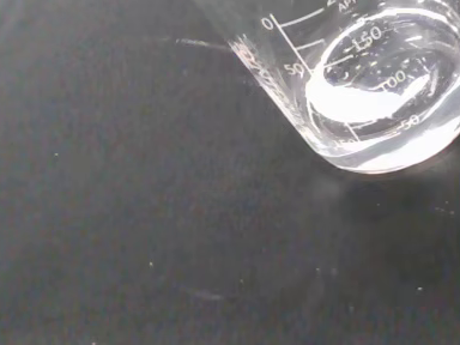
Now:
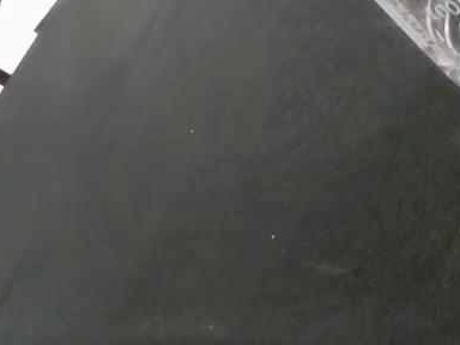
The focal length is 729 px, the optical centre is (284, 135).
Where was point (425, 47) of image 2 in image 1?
[297, 125]
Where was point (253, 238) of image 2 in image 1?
[131, 264]
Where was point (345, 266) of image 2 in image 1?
[221, 294]
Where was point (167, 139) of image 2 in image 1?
[27, 159]
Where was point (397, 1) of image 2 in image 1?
[282, 96]
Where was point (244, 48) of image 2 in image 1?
[108, 78]
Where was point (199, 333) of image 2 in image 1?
out of view
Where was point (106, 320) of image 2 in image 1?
out of view
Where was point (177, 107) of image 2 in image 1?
[36, 127]
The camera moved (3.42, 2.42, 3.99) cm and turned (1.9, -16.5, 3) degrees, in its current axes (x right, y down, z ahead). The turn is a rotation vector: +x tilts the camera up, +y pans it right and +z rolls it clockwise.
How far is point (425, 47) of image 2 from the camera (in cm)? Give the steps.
Match in image 1: (297, 125)
Lens distortion: small
With the camera's turn undone = (297, 125) rotated by (-1.9, 16.5, -3) degrees = (514, 143)
Shift in y = 143 − 47 = 96 px
Pixels from centre = 143 − 135 = 8 px
Depth = (focal length × move down − pixels from centre × move ahead) ÷ shift = (729 × 2.42 − 8 × 3.99) ÷ 96 = (1764.18 − 31.92) ÷ 96 = 1732.26 ÷ 96 = 18.0 cm
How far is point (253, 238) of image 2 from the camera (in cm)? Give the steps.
Match in image 1: (131, 264)
Lens distortion: small
With the camera's turn undone = (131, 264) rotated by (-1.9, 16.5, -3) degrees = (350, 289)
Shift in x = 350 − 253 = 97 px
Pixels from centre = 350 − 284 = 66 px
Depth = (focal length × move right − pixels from centre × move ahead) ÷ shift = (729 × 3.42 − 66 × 3.99) ÷ 97 = (2493.18 − 263.34) ÷ 97 = 2229.84 ÷ 97 = 23.0 cm
